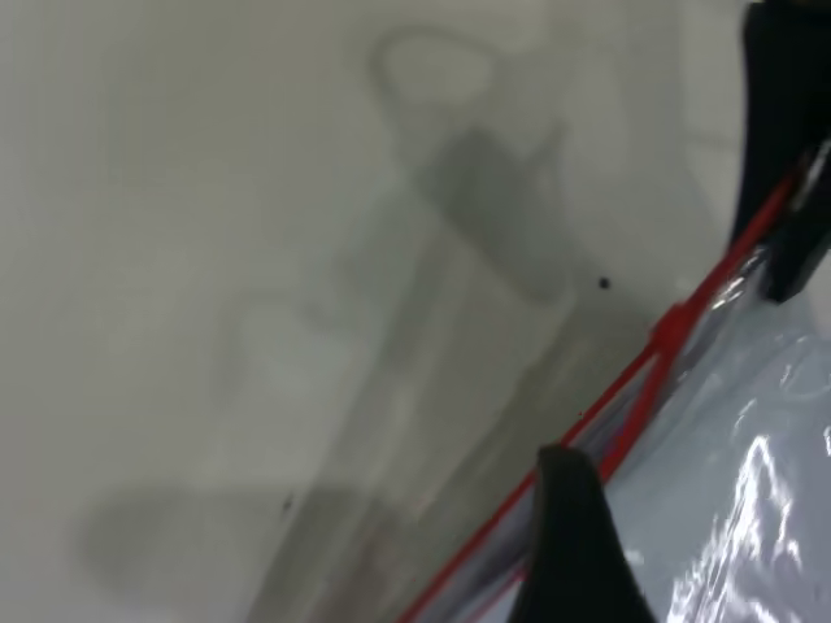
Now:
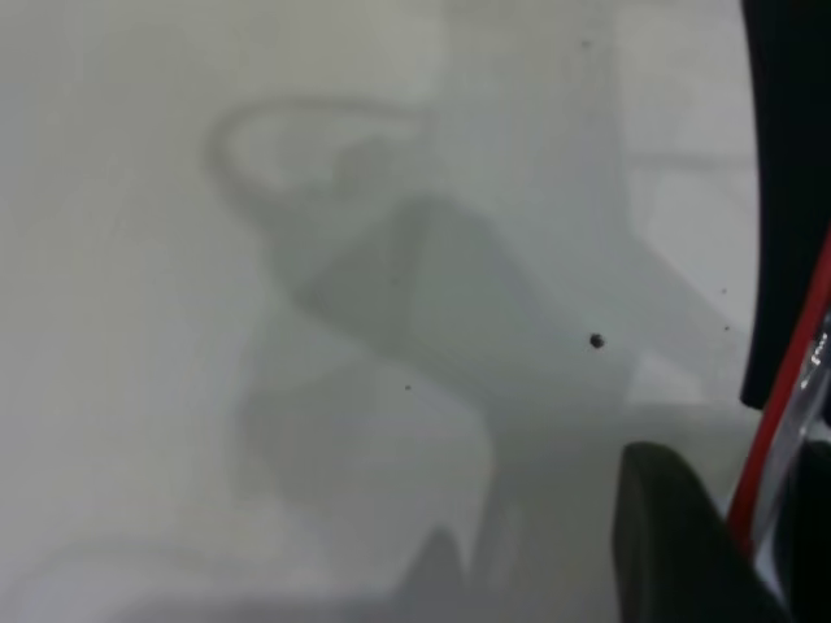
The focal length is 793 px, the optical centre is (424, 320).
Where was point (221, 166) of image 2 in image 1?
[329, 115]
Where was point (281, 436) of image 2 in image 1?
[352, 331]
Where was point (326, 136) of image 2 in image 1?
[413, 101]
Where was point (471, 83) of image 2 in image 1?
[535, 70]
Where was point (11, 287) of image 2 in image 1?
[166, 190]
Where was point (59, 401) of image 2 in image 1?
[196, 281]
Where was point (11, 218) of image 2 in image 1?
[169, 136]
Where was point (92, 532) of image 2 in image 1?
[213, 378]
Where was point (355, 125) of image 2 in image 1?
[437, 94]
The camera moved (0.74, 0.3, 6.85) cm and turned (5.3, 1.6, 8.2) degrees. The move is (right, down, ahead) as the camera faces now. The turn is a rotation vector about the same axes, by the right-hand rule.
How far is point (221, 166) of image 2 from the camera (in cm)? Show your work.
In image 1: (329, 115)
Lens distortion: small
Corrected for the turn = (329, 115) rotated by (-5.3, -1.6, -8.2) degrees = (286, 208)
Parallax in x = 286 − 221 = 65 px
Pixels from centre = 286 − 424 = -138 px
Depth = (focal length × move right − pixels from centre × move ahead) / parallax = (793 × 0.74 − (-138) × 6.85) / 65 = (586.82 − (-945.3)) / 65 = 1532.12 / 65 = 23.6 cm
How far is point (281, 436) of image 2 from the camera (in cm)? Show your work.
In image 1: (352, 331)
Lens distortion: small
Corrected for the turn = (352, 331) rotated by (-5.3, -1.6, -8.2) degrees = (337, 416)
Parallax in x = 337 − 281 = 56 px
Pixels from centre = 337 − 424 = -87 px
Depth = (focal length × move right − pixels from centre × move ahead) / parallax = (793 × 0.74 − (-87) × 6.85) / 56 = (586.82 − (-595.95)) / 56 = 1182.77 / 56 = 21.1 cm
